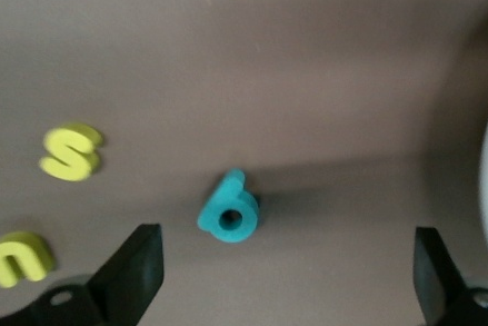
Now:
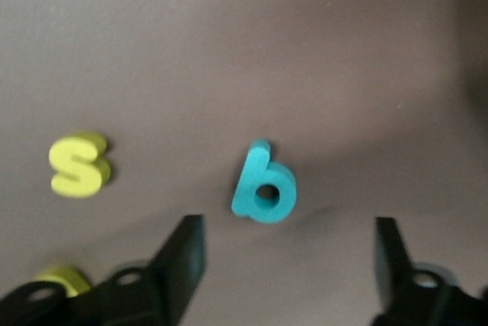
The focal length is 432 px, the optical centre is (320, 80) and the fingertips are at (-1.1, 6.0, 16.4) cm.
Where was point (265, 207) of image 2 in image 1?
[226, 227]
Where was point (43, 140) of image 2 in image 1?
[44, 122]
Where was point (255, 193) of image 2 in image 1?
[220, 214]
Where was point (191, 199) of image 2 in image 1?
[165, 201]
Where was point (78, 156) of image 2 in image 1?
[72, 146]
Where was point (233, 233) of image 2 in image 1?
[194, 243]
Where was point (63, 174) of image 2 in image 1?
[55, 157]
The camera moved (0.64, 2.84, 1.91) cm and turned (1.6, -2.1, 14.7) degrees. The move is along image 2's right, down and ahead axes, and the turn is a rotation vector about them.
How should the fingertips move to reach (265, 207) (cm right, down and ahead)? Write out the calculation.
Match in image 1: (226, 227)
Lens distortion: small
Without the rotation = (226, 227) rotated by (-1.6, 2.1, -14.7) degrees = (283, 257)
Disparity in y = 257 - 207 = 50 px
Pixels from centre = 257 - 80 = 177 px
Depth = (focal length * move down - pixels from centre * move ahead) / disparity = (432 * 2.84 - 177 * 1.91) / 50 = (1226.88 - 338.07) / 50 = 888.81 / 50 = 17.8 cm
Right of the camera = (x - centre x) * depth / focal length = (265 - 320) * 17.8 / 432 = -2.3 cm
Down from the camera = (y - centre y) * depth / focal length = (207 - 80) * 17.8 / 432 = 5.2 cm
From the fingertips = (right, down, depth) - fingertips = (-2.3, 5.2, 17.8) - (-1.1, 6.0, 16.4) = (-1.2, -0.8, 1.4) cm
Is that point where the fingertips would close? no
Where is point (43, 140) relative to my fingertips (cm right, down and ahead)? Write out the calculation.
Match in image 1: (44, 122)
Lens distortion: small
Without the rotation = (44, 122) rotated by (-1.6, 2.1, -14.7) degrees = (85, 199)
Disparity in y = 199 - 140 = 59 px
Pixels from centre = 199 - 80 = 119 px
Depth = (focal length * move down - pixels from centre * move ahead) / disparity = (432 * 2.84 - 119 * 1.91) / 59 = (1226.88 - 227.29) / 59 = 999.59 / 59 = 16.9 cm
Right of the camera: about -11.0 cm
Down from the camera: about 2.4 cm
From the fingertips = (right, down, depth) - fingertips = (-11.0, 2.4, 16.9) - (-1.1, 6.0, 16.4) = (-9.9, -3.6, 0.5) cm
Is that point where the fingertips would close? no
